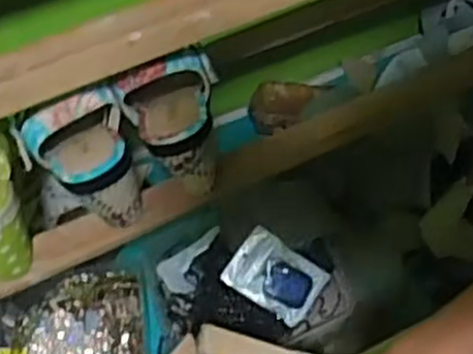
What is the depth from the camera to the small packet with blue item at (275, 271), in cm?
78.6
